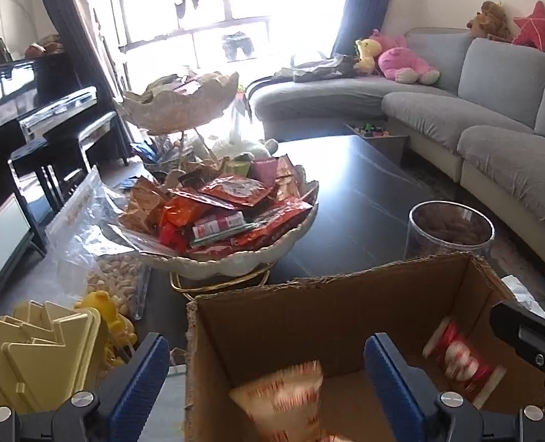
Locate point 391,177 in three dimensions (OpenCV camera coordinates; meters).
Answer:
(0.276, -0.104, 0.685)

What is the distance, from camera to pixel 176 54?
3465mm

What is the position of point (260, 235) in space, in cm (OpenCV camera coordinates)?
(-1.4, 1.7, 36.5)

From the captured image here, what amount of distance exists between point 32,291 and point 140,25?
3481 millimetres

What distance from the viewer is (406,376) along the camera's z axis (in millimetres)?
81

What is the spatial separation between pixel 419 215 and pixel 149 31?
4.110m

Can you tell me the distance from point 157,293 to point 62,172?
1.797m

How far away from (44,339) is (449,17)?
281.7 centimetres

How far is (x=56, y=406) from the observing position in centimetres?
17.2

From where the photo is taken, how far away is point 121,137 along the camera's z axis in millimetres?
2173

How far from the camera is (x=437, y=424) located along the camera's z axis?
0.206 feet

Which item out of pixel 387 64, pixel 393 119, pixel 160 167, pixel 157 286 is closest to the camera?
pixel 157 286

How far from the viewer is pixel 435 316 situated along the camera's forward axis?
0.257 meters

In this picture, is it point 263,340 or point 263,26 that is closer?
point 263,340

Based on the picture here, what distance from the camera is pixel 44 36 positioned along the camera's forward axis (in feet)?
5.562

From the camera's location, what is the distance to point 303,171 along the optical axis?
47.5cm

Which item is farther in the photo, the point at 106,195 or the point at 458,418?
the point at 106,195

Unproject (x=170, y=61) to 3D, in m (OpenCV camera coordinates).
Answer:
(-1.280, -2.093, 3.489)

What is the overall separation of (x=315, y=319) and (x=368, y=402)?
4.80 inches

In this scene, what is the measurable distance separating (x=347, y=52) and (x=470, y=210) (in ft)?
8.050

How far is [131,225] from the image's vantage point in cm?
40.5

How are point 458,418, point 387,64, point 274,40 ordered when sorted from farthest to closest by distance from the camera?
point 274,40 → point 387,64 → point 458,418

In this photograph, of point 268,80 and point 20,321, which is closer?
point 20,321
